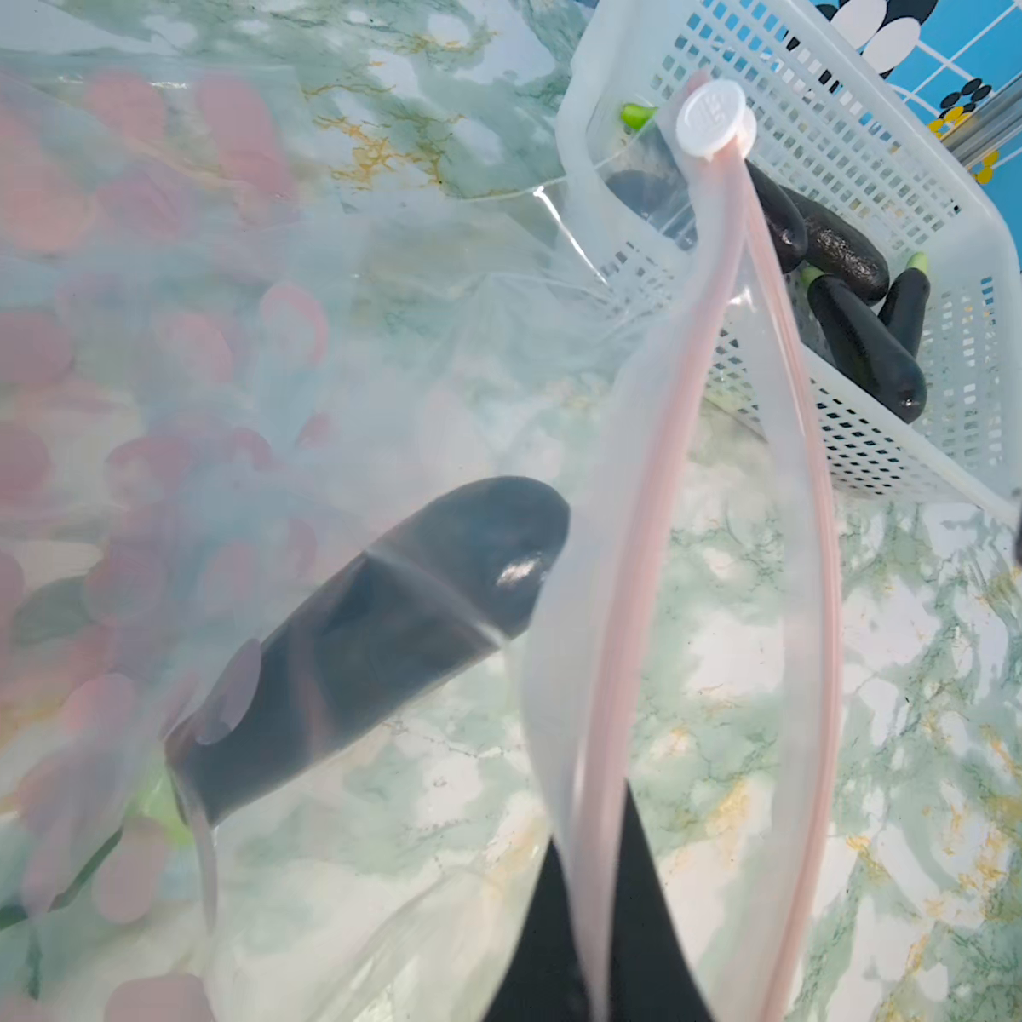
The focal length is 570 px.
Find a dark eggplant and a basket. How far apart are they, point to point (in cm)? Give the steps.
Dark eggplant: pixel (858, 335), depth ~ 42.1 cm
Basket: pixel (841, 143), depth ~ 44.4 cm
Gap across the image ~ 14.5 cm
Depth gap = 44.4 - 42.1 = 2.3 cm
Straight-line distance = sqrt(gap across the image**2 + depth gap**2) = sqrt(14.5**2 + 2.3**2) = 14.7 cm
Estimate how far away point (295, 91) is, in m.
0.298
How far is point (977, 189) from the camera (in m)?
0.448
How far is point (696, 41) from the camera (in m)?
0.412
